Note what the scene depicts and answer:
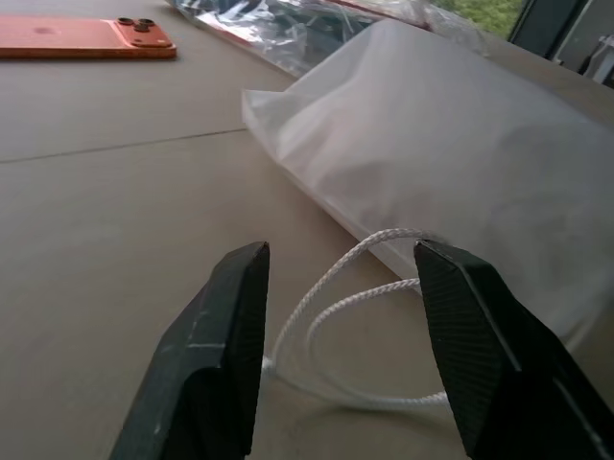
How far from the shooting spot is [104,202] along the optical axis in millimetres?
192

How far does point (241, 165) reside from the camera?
0.241 m

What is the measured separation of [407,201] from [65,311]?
0.147 m

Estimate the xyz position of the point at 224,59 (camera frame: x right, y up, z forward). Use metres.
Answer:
(-0.081, 0.170, 0.370)

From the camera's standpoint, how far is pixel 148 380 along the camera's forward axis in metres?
0.060

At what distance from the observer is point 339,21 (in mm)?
385

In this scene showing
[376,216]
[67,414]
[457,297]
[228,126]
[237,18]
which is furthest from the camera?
[237,18]

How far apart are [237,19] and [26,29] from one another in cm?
18.9

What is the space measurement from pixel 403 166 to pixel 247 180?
9.6cm

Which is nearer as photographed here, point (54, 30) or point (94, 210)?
point (94, 210)

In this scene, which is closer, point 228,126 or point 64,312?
point 64,312

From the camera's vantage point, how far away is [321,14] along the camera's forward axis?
389mm

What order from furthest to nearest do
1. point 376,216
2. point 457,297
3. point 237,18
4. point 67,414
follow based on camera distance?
point 237,18, point 376,216, point 67,414, point 457,297

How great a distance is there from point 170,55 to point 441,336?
1.172ft

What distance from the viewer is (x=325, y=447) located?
12.7 cm

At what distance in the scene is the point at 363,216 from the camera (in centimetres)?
18.1

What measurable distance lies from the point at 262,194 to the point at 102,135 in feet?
0.363

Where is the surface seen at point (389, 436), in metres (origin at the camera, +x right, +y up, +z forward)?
(0.029, -0.073, 0.133)

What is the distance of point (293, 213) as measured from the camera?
213mm

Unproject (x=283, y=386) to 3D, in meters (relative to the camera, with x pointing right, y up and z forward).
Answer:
(-0.009, -0.057, 0.138)

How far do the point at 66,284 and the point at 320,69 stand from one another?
0.190m

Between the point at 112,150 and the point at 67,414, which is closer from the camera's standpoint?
the point at 67,414

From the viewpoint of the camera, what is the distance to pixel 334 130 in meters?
0.204
